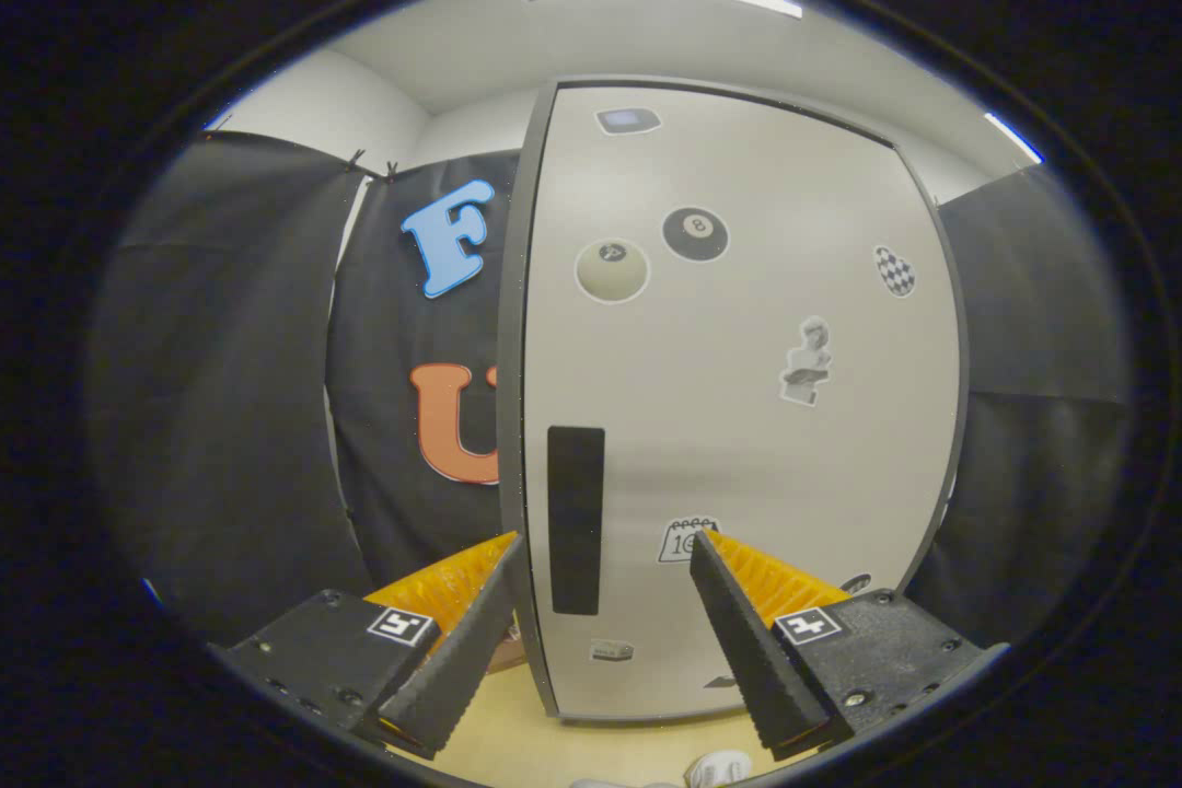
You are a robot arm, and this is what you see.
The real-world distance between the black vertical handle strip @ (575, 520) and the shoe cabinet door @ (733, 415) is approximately 4.8 inches.
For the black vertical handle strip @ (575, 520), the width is 1.3 inches.
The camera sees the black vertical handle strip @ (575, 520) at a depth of 8.4 inches.
